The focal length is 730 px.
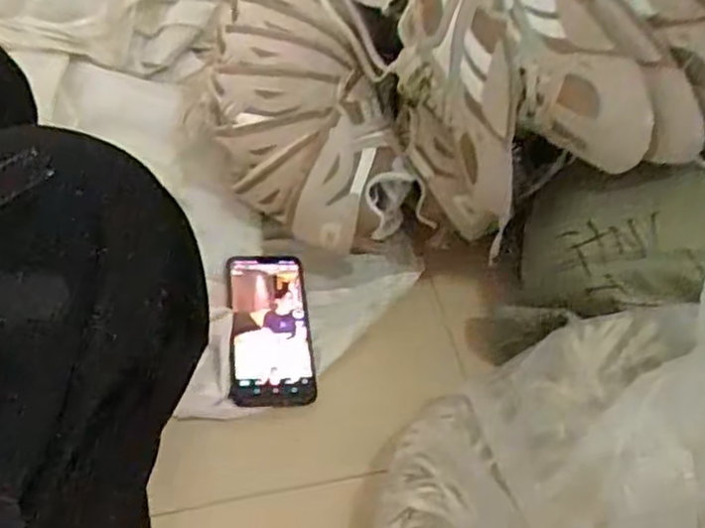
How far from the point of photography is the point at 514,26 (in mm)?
600

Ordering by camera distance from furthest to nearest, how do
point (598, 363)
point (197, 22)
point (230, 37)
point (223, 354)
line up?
point (197, 22) > point (230, 37) > point (223, 354) > point (598, 363)

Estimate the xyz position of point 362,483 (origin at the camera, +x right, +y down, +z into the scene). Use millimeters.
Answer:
(9, 188, 620)

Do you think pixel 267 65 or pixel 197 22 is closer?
pixel 267 65

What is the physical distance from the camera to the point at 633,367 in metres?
0.525

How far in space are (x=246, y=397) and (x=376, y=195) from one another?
23.4 centimetres

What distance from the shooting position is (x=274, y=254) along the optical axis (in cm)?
75.3

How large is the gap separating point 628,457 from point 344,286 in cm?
35.0

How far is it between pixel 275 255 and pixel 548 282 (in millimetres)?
276

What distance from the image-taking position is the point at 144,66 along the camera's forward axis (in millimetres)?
893

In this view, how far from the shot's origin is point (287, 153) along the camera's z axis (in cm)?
69.7

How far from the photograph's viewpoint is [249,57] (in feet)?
2.401

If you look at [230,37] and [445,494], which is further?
[230,37]

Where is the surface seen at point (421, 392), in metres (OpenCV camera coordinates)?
(0.063, 0.117, 0.662)

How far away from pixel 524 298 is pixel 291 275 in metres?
0.232

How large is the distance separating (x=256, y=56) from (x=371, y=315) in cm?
28.3

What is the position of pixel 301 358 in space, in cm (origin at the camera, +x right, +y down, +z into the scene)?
(-4.8, 8.8, 67.6)

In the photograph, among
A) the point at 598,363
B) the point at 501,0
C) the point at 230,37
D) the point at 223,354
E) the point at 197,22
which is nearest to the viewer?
the point at 598,363

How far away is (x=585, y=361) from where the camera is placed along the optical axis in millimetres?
543

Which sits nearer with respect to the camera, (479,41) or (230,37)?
(479,41)

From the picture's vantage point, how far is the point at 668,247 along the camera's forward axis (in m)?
0.576

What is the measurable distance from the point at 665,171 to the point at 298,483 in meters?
0.407

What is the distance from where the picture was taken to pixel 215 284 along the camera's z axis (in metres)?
0.721
